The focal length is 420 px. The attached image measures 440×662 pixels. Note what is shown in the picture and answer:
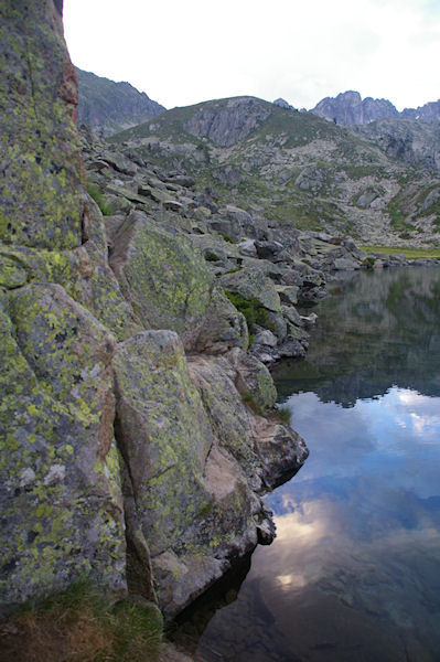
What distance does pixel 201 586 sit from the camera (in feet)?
29.6

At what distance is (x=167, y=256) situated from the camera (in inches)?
594

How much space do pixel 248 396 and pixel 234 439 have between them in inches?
146

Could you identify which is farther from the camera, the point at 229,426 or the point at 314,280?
the point at 314,280

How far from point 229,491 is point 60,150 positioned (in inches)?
339

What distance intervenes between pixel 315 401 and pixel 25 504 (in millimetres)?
17766

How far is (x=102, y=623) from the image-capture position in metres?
6.28

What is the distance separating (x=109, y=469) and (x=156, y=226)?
1020 centimetres

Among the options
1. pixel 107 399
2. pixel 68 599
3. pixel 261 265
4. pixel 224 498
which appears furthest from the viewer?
pixel 261 265

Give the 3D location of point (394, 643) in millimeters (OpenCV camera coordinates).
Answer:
(3540, 6352, 8562)

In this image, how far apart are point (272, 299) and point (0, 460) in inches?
960

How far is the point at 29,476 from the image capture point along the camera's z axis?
6.29 meters

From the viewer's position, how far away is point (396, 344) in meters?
33.0

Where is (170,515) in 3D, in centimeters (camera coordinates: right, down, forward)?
(-103, 384, 876)

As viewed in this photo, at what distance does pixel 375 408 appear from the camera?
21312mm

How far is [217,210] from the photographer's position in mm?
68438

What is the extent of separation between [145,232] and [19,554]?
35.9 feet

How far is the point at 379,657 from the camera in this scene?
8227 millimetres

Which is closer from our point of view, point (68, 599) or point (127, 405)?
point (68, 599)

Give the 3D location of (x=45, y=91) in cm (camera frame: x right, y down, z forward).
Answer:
(-357, -491, 863)

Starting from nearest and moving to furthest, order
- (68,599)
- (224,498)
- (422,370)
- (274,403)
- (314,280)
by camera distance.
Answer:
(68,599) < (224,498) < (274,403) < (422,370) < (314,280)

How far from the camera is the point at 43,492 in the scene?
6.39 meters

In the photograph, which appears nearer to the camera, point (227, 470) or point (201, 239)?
point (227, 470)
